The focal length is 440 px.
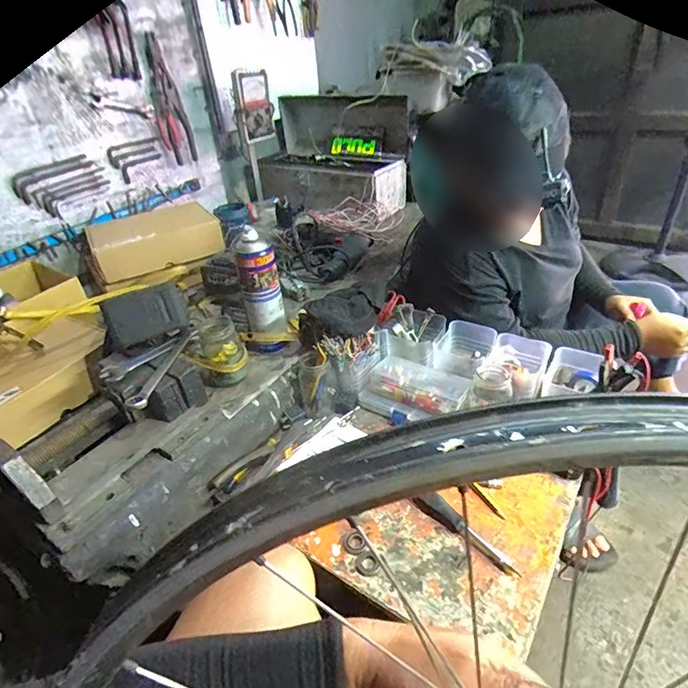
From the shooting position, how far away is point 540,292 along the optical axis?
87.7cm

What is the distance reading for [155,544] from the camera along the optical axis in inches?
23.26

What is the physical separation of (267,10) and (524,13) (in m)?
1.427

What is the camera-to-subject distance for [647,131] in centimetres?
202.7

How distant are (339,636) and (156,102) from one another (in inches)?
47.29

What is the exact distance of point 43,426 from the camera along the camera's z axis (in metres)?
0.693

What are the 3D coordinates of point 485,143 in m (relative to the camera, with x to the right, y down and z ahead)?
(0.227, -0.321, 0.707)

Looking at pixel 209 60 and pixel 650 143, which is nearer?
pixel 209 60

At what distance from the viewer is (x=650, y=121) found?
6.552 feet

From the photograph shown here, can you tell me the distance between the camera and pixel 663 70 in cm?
186.8

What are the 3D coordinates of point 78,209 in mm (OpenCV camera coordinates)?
(-635, -321, 1058)

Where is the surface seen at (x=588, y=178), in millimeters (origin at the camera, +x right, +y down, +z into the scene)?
(1254, -850, 2270)

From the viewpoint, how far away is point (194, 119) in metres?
1.246

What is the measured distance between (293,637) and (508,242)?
0.743 meters

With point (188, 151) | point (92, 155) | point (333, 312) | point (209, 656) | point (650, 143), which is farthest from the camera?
point (650, 143)

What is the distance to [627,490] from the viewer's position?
1125mm

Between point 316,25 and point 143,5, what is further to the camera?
point 316,25

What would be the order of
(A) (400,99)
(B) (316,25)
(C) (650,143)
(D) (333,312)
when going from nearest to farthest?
(D) (333,312)
(A) (400,99)
(B) (316,25)
(C) (650,143)

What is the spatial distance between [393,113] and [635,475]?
48.70 inches

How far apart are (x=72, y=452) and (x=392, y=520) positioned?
1.443ft

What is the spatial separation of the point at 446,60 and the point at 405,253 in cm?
64.5

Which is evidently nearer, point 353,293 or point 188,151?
point 353,293

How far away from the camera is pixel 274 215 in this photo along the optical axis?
4.458 feet
